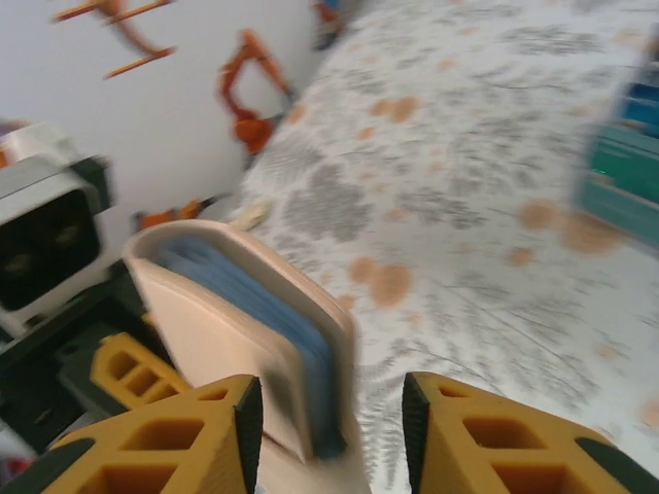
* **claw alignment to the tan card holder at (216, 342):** 0.030 m to the left, 0.003 m up
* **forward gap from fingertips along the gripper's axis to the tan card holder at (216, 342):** 0.015 m
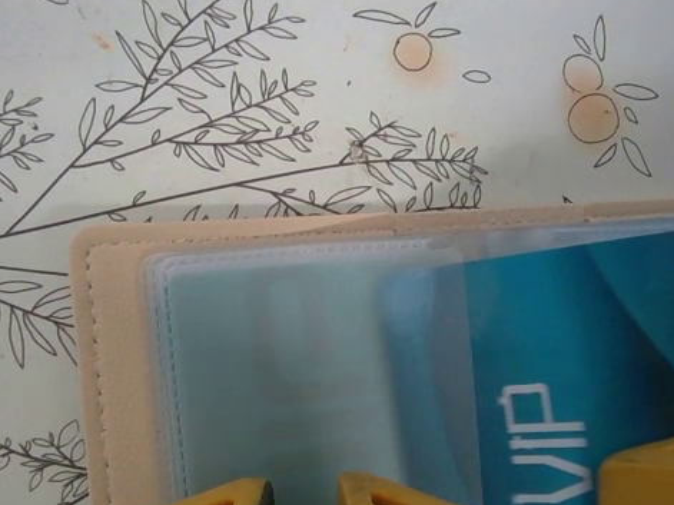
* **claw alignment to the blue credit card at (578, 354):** 0.049 m to the right, 0.019 m up
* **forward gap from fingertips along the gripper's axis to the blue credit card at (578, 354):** 0.017 m
